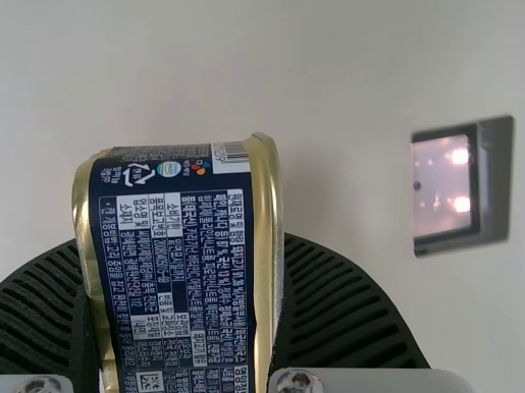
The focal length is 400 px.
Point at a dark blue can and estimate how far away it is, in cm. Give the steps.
Pixel: (177, 305)
Edges: (93, 300), (282, 287)
Apparent size = sqrt((282 - 93)^2 + (300 - 287)^2) = 189 px
Actual size: about 4.4 cm
Depth = focal length * actual size / apparent size = 400 * 4.4 / 189 = 9.3 cm
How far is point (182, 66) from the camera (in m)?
0.160
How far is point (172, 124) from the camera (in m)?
0.165
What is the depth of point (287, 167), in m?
0.176
